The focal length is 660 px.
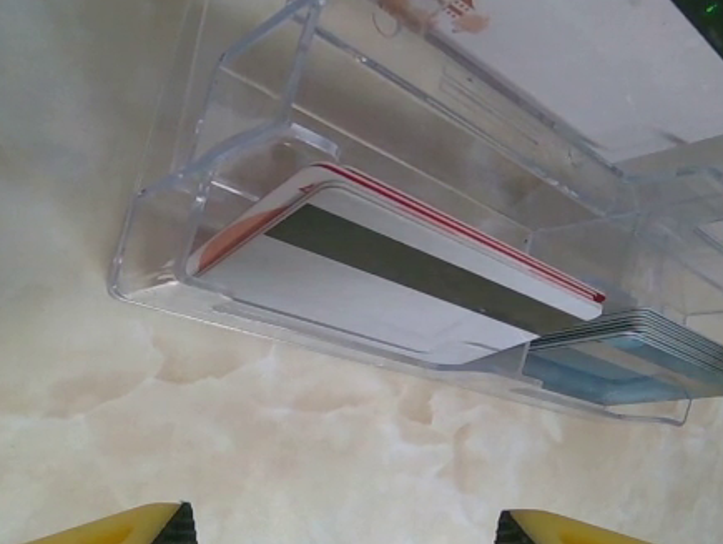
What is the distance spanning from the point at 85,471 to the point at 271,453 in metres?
0.045

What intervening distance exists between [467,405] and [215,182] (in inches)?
4.24

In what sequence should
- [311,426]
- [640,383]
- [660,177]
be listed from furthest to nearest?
[660,177]
[640,383]
[311,426]

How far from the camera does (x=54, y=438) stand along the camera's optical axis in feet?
0.421

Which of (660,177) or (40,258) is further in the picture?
(660,177)

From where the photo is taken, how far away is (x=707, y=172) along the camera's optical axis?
0.298m

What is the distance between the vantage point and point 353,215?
0.116m

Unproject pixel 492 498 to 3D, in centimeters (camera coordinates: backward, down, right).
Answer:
(-21.6, 7.6, 4.4)

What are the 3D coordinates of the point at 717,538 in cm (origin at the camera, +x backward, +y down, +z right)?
(-32.9, 13.5, 18.1)

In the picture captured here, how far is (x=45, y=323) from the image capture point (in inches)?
4.99

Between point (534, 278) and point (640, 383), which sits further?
point (640, 383)

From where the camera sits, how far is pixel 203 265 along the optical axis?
0.135 m

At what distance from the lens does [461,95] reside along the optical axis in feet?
0.646

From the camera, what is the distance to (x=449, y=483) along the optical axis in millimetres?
203

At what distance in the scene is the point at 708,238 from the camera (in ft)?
0.996

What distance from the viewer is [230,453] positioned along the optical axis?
15.4cm

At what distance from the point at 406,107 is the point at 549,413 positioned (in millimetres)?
121

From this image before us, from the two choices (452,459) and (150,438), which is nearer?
(150,438)

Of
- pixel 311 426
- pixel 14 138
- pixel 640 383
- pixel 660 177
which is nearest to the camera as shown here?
pixel 14 138

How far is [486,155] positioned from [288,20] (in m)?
0.077

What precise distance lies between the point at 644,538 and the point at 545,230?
6.06 inches

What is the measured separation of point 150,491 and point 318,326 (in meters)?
0.054

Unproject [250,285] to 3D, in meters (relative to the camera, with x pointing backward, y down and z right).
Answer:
(-0.139, 0.003, -0.024)
